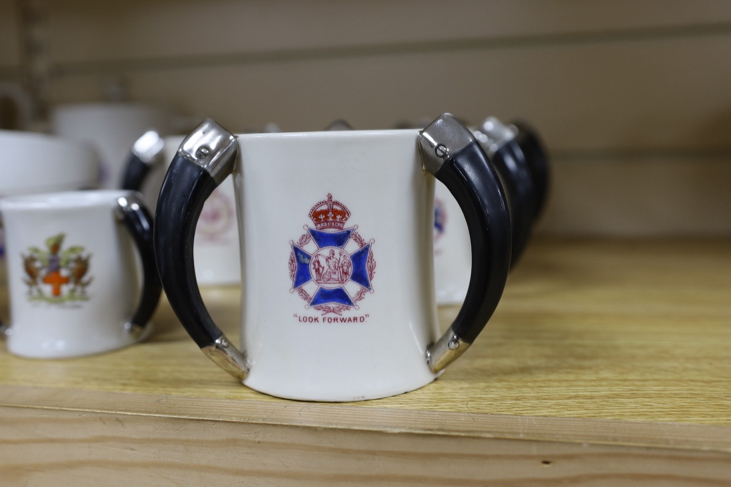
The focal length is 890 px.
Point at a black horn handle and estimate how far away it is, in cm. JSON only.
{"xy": [483, 227], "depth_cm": 38.1}
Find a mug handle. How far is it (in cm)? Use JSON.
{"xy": [180, 234], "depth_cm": 39.1}
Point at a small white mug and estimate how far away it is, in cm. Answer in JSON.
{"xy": [336, 254], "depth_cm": 38.8}
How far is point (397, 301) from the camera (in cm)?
39.9
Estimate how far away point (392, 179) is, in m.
0.39
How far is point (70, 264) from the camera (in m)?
0.46
